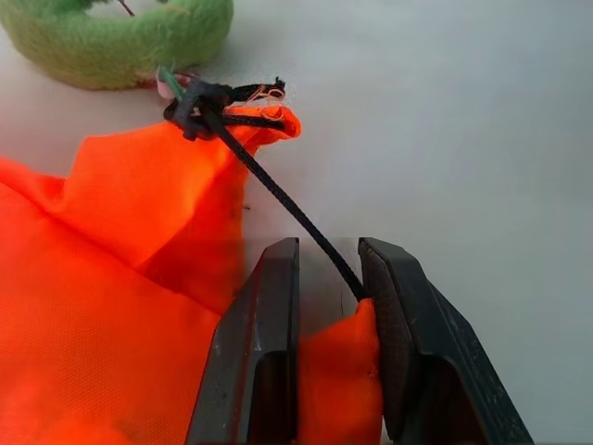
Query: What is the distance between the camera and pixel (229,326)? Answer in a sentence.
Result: Along the camera's viewing axis, pixel (229,326) is 6.6 centimeters out.
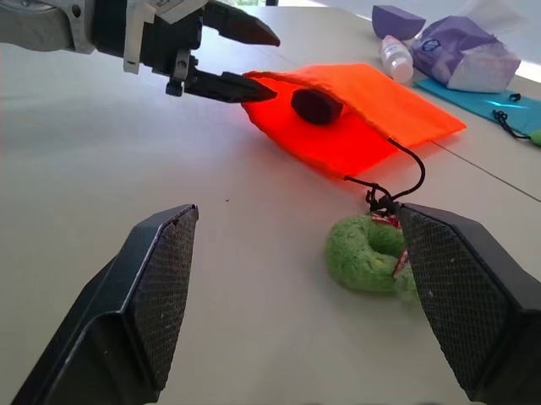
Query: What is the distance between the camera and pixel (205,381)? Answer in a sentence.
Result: Along the camera's viewing axis, pixel (205,381) is 12.3 centimeters out.
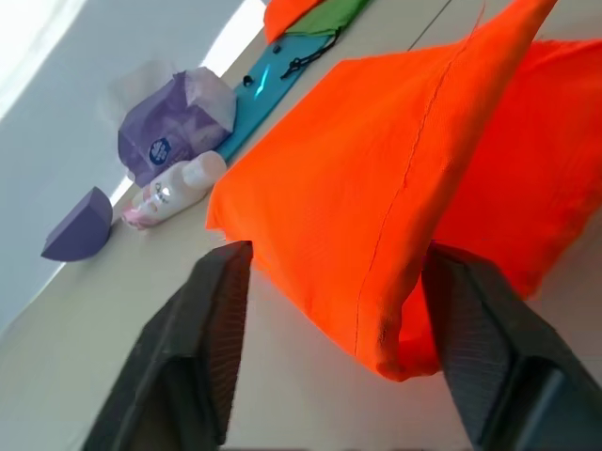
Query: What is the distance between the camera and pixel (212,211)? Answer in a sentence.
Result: Along the camera's viewing axis, pixel (212,211) is 23.9 centimeters out.
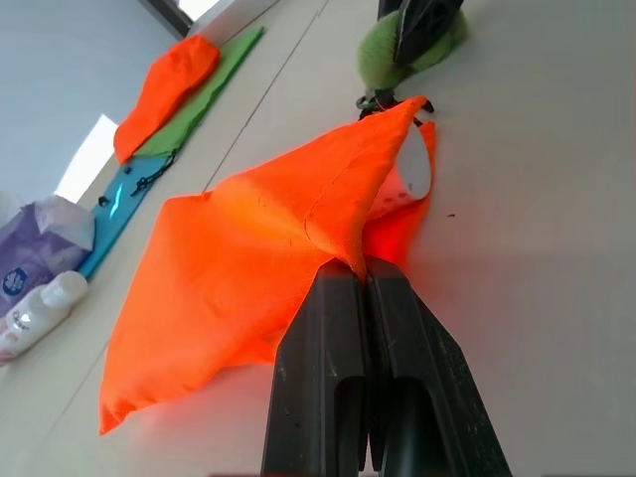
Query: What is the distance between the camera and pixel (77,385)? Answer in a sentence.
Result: Along the camera's viewing axis, pixel (77,385) is 27.9 centimeters out.
